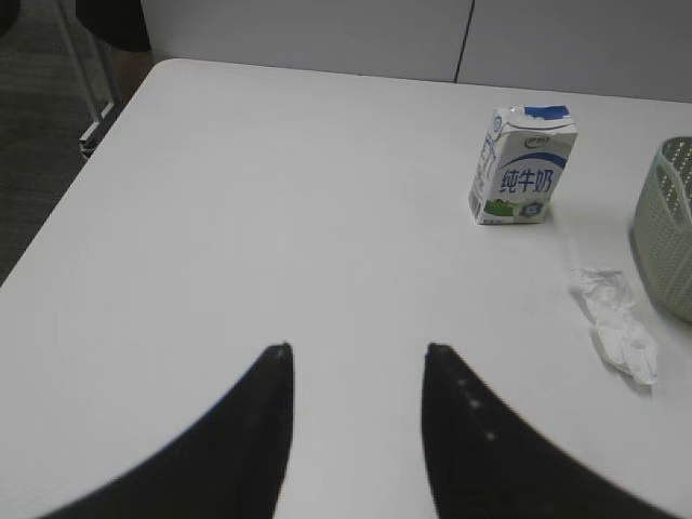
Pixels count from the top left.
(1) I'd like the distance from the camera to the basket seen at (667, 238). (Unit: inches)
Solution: 16.7 in.
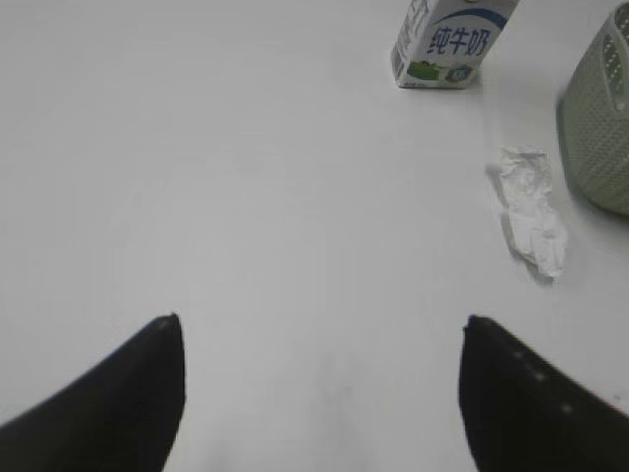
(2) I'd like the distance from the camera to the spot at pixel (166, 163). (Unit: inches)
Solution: 15.1 in.
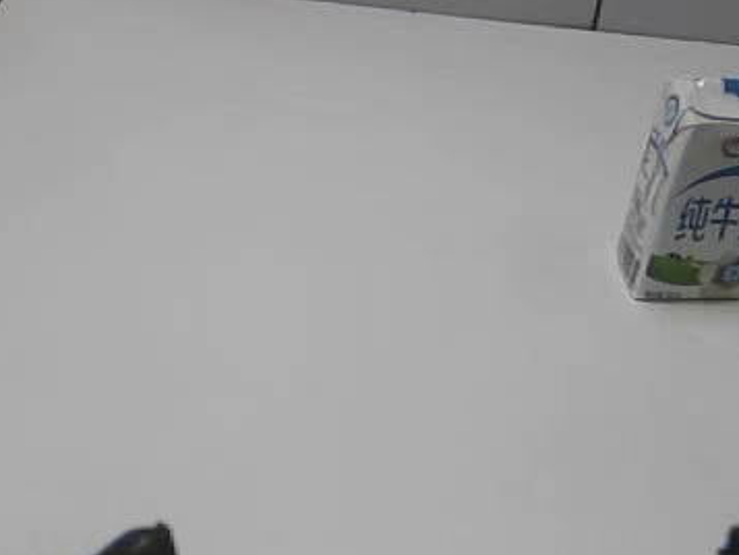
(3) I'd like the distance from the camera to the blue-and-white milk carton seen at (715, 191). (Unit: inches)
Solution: 18.4 in.
